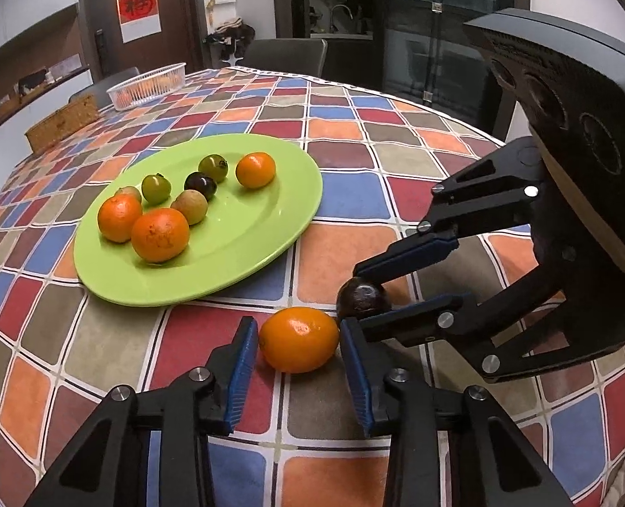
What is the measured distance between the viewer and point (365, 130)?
0.328 metres

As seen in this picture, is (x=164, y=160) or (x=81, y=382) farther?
(x=164, y=160)

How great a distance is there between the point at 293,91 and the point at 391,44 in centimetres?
107.1

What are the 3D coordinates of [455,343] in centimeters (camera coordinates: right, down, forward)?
(5.7, 3.6, 9.3)

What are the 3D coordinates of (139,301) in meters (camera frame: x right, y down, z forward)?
(-0.096, 0.027, 0.128)

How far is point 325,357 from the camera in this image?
11.5 cm

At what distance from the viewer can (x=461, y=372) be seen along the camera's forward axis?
0.122 m

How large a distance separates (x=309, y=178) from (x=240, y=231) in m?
0.068

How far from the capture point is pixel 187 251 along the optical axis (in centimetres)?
17.4

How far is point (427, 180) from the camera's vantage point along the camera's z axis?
246 millimetres

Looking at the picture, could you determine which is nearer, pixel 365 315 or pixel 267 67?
pixel 365 315

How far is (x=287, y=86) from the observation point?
0.514m

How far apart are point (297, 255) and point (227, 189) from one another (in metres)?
0.098

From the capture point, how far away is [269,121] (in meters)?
0.353

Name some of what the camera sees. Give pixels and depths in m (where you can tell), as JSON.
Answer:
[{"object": "green plate", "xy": [257, 238], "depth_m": 0.171}, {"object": "clear plastic basket", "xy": [147, 86]}, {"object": "orange", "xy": [299, 339], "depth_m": 0.111}, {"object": "dark fruit", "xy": [362, 297], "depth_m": 0.130}, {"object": "wicker box", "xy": [63, 125]}]

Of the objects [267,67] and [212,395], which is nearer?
[212,395]

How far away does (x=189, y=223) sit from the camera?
0.184 metres
